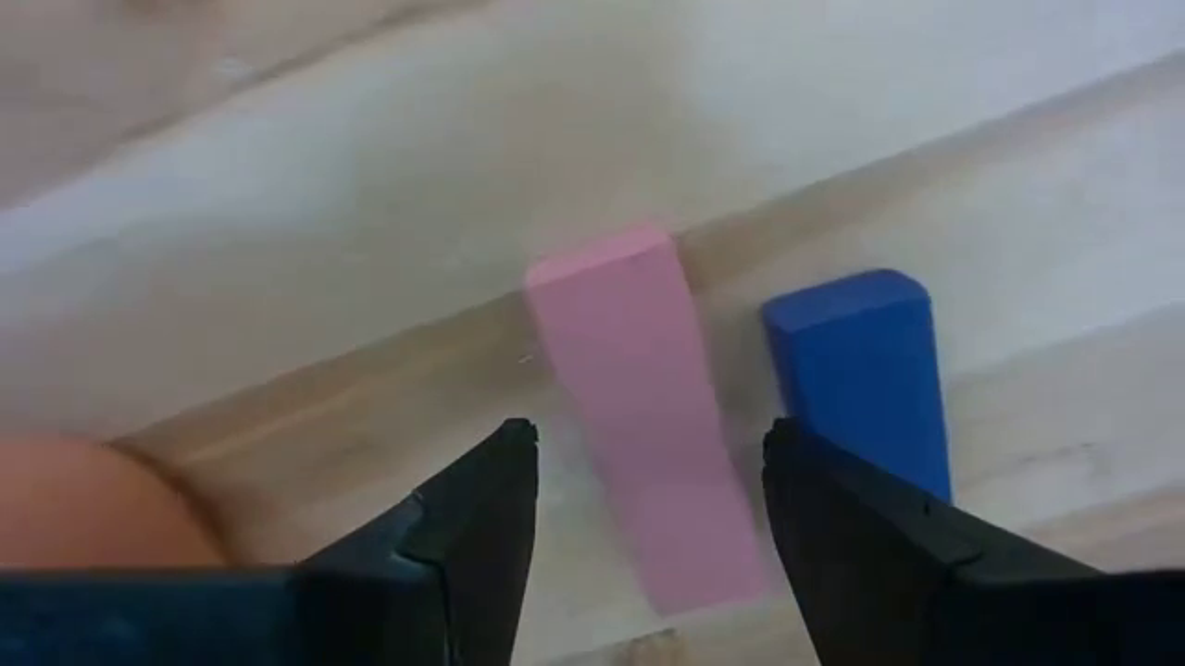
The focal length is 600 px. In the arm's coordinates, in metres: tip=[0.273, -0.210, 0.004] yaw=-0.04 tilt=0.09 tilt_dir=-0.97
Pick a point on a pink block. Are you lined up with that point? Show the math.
Pink block: pixel (637, 435)
Going straight down, the gripper lands at: (653, 442)
Offset right in the image ~ -0.003 m
Offset up in the image ~ 0.002 m
Image right, in the arm's axes = (cos(yaw), sin(yaw)) = (cos(-0.04), sin(-0.04)) = (0.999, -0.040)
Image up, in the arm's axes = (-sin(yaw), cos(yaw)) = (0.040, 0.999)
Move = offset right * image right + offset up * image up = -0.003 * (0.999, -0.040) + 0.002 * (0.040, 0.999) = (-0.003, 0.002) m
Goal = tip + move = (0.273, -0.210) + (-0.003, 0.002) = (0.270, -0.208) m
Distance to move = sqrt((-0.003)**2 + 0.002**2) = 0.004 m
Lined up (within 0.02 m)? 0.004 < 0.02, so yes
